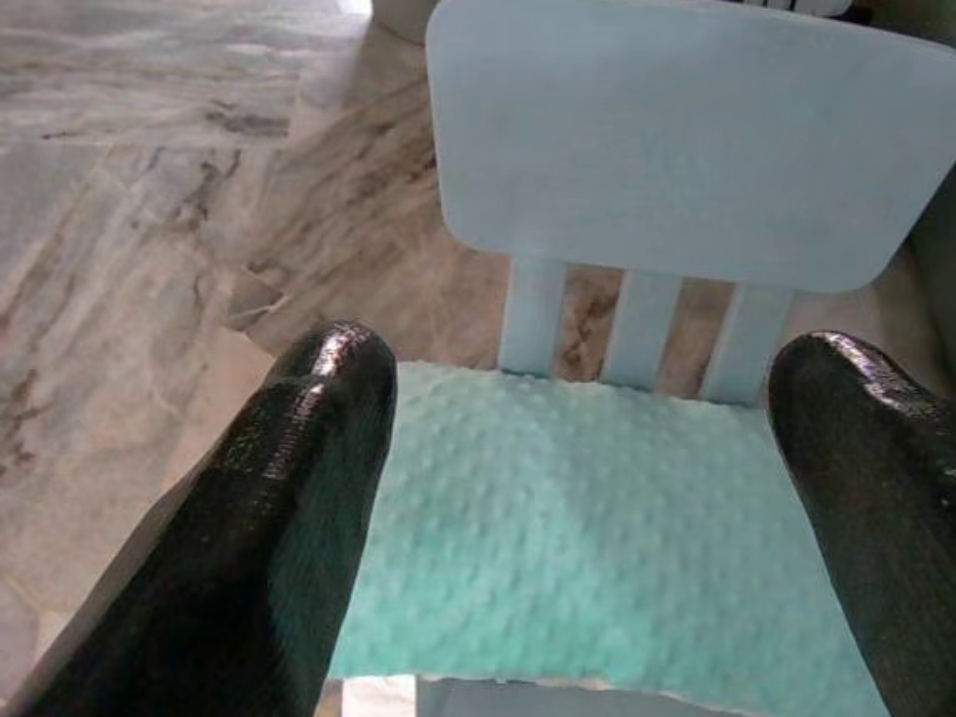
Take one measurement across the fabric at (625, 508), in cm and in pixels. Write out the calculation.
True size ≈ 21.0 cm
Edges: (609, 682), (636, 391)
Size in pixels = √((636 − 609)² + (682 − 391)²) = 292 px
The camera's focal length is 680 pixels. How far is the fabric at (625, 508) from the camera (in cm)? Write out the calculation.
Distance from the camera = focal length × true size / size in pixels = 680 × 21.0 / 292 = 48.9 cm
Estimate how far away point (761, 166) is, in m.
0.457
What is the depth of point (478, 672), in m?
0.428
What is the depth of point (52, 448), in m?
0.857
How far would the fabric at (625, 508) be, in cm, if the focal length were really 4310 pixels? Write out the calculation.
Distance from the camera = focal length × true size / size in pixels = 4310 × 21.0 / 292 = 310.0 cm
